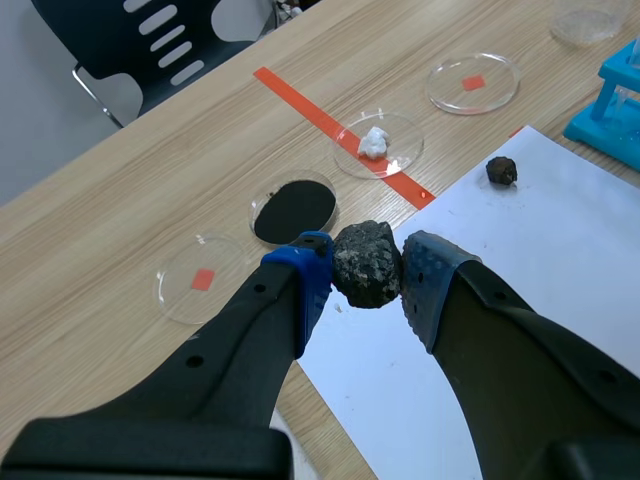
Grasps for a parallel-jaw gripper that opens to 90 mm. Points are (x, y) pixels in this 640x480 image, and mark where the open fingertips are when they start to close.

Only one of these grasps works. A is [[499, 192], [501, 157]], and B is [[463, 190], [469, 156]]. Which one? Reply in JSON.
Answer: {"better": "A", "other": "misses"}

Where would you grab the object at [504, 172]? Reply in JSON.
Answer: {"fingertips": [[468, 175], [532, 172]]}

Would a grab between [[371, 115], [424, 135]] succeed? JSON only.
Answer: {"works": false, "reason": "misses"}

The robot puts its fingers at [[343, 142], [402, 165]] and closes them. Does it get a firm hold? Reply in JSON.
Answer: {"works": true}

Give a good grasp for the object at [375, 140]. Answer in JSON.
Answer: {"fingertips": [[357, 140], [396, 154]]}

